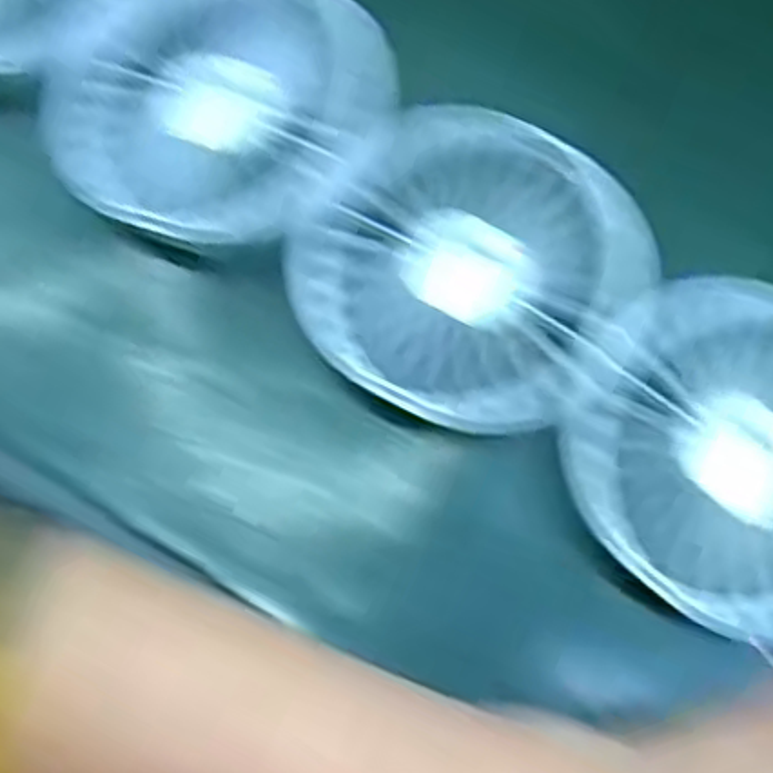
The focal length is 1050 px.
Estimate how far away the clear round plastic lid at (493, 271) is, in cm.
29.2
